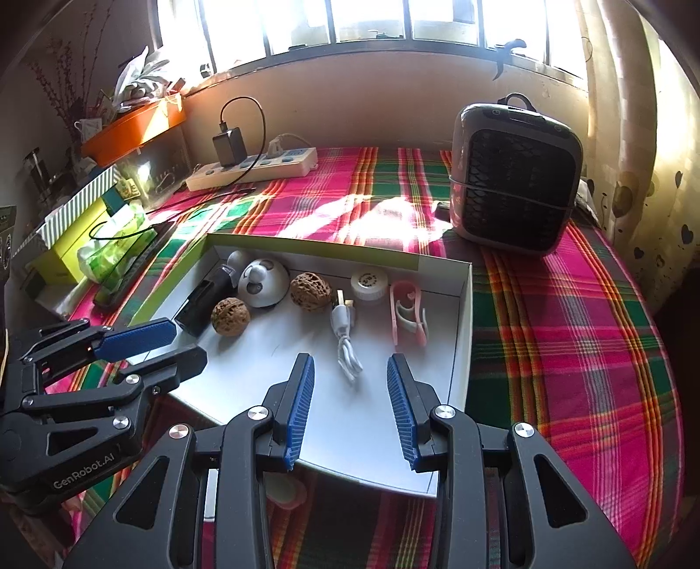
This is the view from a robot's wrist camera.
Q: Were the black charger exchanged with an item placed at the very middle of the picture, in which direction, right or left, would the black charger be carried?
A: Right
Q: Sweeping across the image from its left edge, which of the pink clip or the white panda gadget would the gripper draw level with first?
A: The white panda gadget
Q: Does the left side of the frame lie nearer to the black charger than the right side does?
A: Yes
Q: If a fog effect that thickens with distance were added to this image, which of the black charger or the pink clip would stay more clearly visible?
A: The pink clip
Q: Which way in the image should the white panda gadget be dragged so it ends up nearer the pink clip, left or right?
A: Right
